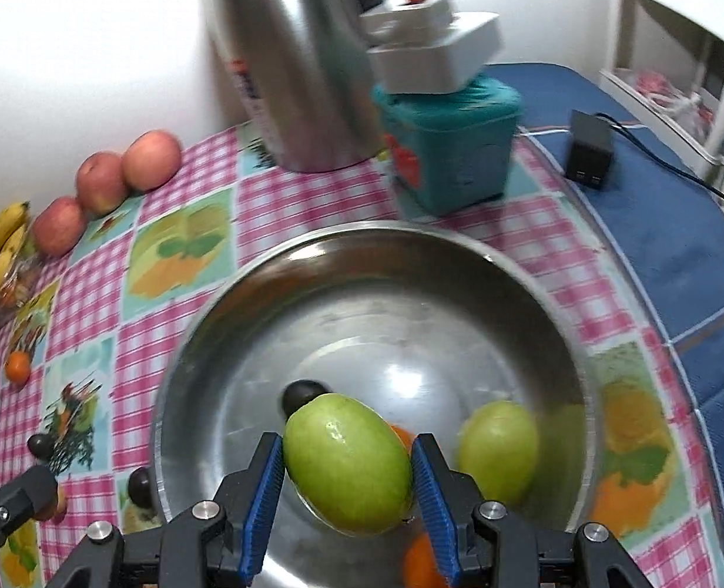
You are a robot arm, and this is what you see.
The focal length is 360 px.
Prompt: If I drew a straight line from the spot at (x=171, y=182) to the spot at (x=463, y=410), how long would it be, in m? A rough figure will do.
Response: I get 0.38 m.

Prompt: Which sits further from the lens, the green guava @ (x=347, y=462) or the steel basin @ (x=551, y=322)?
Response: The steel basin is the more distant one.

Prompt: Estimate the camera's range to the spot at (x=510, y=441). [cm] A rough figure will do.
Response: That's 13 cm.

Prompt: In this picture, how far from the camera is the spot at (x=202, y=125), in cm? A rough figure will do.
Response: 38 cm.

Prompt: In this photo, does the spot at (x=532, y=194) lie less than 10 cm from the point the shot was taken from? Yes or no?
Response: no

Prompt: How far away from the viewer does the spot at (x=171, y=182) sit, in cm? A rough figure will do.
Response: About 36 cm.

